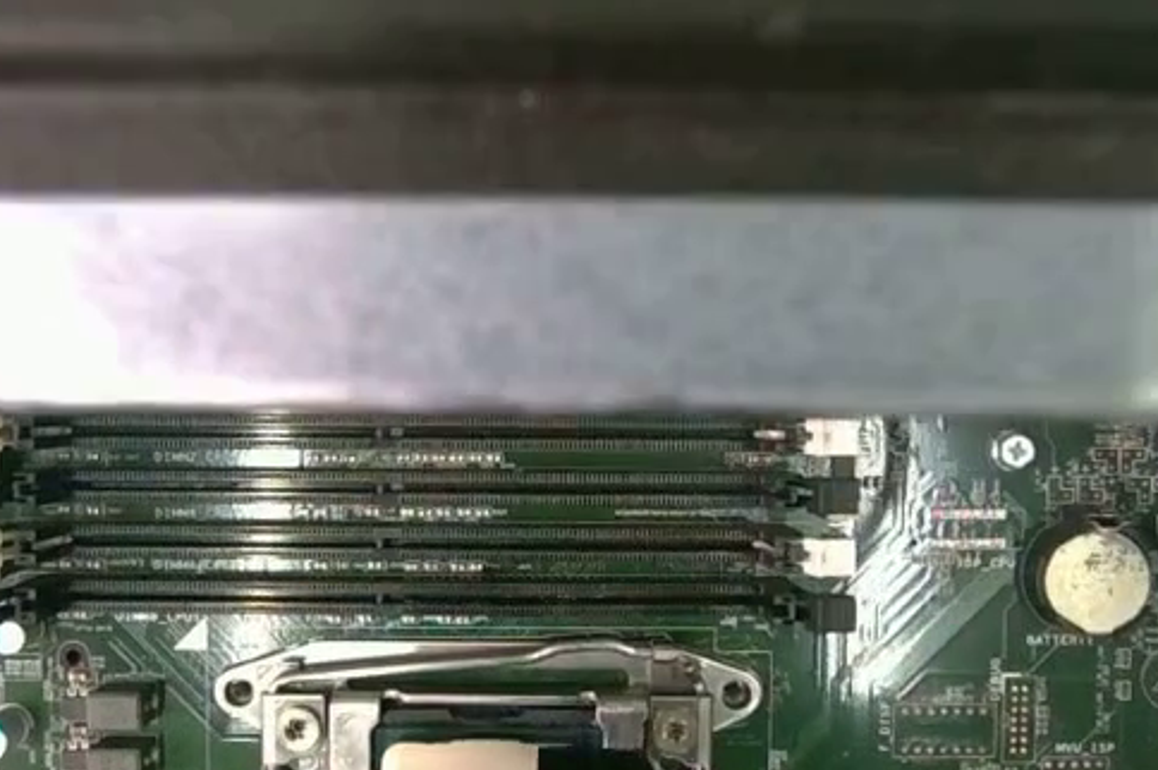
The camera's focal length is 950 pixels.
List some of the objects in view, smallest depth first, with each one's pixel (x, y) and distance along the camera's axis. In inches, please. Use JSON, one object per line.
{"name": "silver screw", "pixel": [671, 732], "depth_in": 7.0}
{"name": "silver screw", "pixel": [302, 730], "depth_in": 7.0}
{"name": "silver screw", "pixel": [1015, 450], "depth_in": 7.1}

